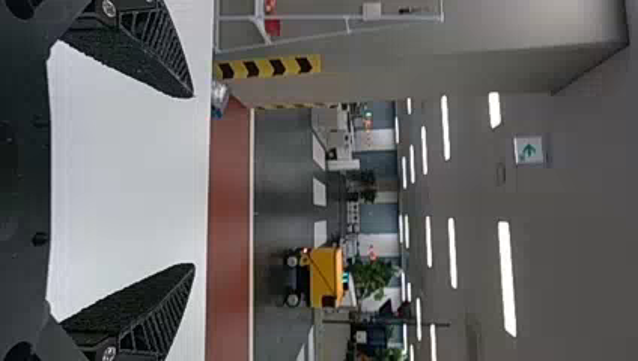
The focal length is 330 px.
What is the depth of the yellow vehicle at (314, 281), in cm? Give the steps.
Real size ≈ 73.9 cm
Endpoints: (314, 248), (314, 307)
Size in the image = 307 - 248 = 59 px
Depth = focal length · real size / size in the image = 330 · 73.9 / 59 = 413.3 cm
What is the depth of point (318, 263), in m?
4.295
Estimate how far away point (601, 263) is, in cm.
225.6
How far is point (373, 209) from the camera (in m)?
13.186
